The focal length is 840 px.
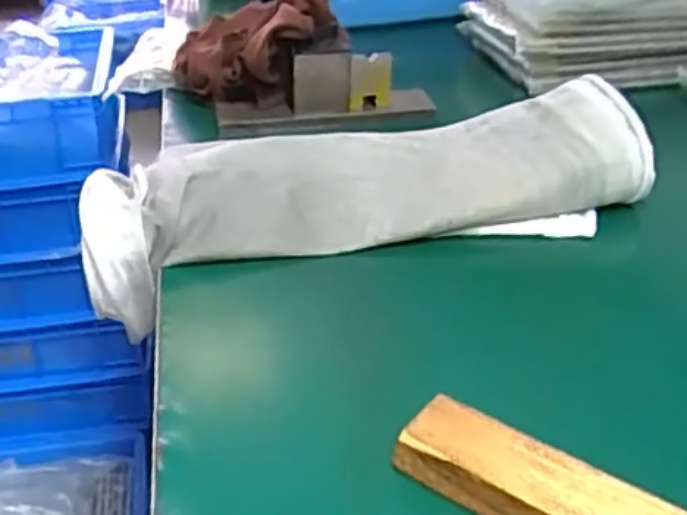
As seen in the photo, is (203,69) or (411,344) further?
(203,69)

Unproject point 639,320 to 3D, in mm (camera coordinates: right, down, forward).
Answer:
(249, 54, 733)

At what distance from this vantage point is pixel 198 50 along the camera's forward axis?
83.0 centimetres

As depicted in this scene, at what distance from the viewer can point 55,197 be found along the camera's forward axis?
1002mm

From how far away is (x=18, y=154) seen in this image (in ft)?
3.173

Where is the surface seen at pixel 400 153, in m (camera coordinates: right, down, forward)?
(0.045, -0.084, 0.694)

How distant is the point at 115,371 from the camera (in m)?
1.145

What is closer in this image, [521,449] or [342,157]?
[521,449]

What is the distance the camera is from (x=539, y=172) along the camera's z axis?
0.620 metres

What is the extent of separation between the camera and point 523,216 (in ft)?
2.022

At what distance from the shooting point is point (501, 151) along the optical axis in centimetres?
67.3

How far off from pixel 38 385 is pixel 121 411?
0.120m

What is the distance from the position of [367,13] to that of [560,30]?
11.14 inches

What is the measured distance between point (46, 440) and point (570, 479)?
96.4 centimetres

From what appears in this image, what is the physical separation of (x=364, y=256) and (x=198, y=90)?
34.7 centimetres

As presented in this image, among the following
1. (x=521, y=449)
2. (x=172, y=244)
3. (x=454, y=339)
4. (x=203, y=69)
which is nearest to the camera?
(x=521, y=449)

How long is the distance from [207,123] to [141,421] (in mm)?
552

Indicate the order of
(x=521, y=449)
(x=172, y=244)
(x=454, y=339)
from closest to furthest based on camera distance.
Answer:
(x=521, y=449) → (x=172, y=244) → (x=454, y=339)

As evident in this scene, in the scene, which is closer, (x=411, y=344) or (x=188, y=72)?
(x=411, y=344)

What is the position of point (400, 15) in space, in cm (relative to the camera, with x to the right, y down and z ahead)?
(6.7, -29.2, 104.0)

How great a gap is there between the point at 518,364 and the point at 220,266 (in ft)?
0.944

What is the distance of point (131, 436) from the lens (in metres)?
1.180

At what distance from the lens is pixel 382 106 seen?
806 millimetres
